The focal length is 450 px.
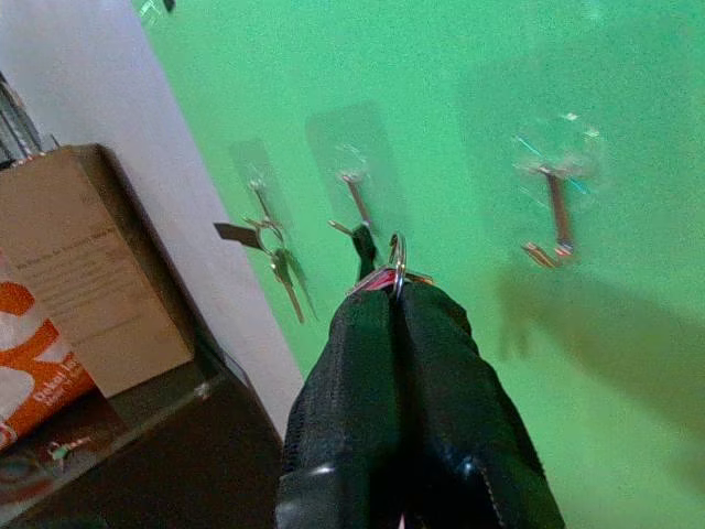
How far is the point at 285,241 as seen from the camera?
277mm

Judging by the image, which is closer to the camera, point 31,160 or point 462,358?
point 462,358

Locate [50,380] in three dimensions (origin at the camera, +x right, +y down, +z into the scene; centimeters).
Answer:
(-51.1, 20.0, 74.9)

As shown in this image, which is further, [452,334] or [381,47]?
[381,47]

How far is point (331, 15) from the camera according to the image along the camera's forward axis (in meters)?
0.15

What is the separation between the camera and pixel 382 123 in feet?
0.51

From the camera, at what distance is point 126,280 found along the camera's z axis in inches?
28.23

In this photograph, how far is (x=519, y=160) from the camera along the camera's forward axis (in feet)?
0.39

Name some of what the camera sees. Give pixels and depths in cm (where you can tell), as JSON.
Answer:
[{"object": "key ring", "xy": [397, 251]}, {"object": "free hook", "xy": [560, 217], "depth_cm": 11.7}]

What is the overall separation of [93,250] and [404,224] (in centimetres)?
67.5

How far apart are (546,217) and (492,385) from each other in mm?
68

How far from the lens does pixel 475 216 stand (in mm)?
140

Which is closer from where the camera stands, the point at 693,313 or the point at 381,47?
the point at 693,313

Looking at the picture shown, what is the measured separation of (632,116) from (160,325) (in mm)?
771

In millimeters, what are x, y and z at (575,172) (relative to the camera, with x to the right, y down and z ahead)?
(54, -22, 108)

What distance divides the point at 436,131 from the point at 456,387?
0.09 meters

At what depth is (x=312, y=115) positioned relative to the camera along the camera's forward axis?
188mm

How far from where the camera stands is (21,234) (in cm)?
66.7
